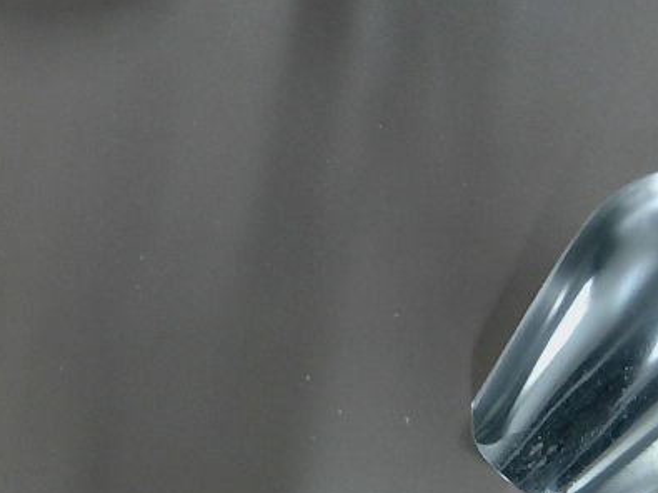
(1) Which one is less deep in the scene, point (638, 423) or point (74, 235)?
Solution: Point (638, 423).
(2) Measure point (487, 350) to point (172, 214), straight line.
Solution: 139 millimetres.
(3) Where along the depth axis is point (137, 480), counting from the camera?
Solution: 310 millimetres.
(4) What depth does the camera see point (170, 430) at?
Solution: 311 millimetres.
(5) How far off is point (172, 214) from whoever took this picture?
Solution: 318 millimetres.
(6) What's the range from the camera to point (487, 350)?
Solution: 306 millimetres.
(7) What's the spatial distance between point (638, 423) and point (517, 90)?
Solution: 141 millimetres.
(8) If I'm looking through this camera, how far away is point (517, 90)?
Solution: 315 millimetres.
